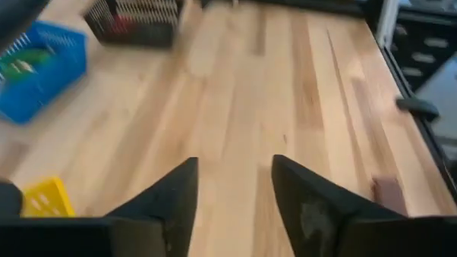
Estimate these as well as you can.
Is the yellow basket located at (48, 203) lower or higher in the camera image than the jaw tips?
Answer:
lower
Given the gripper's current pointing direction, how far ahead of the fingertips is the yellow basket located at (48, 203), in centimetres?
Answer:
7.2
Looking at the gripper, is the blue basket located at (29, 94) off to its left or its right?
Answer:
left
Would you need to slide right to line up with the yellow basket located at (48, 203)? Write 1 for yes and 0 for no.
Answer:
0
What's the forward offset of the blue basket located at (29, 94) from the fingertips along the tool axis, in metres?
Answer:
0.188
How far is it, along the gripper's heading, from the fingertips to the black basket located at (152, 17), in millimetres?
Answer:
416
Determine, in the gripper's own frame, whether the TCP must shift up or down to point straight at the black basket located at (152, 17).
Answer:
up
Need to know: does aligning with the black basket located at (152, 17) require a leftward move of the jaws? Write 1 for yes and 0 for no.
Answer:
1
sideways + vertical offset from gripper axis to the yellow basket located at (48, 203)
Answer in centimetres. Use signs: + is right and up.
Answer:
-15.1, -7.8
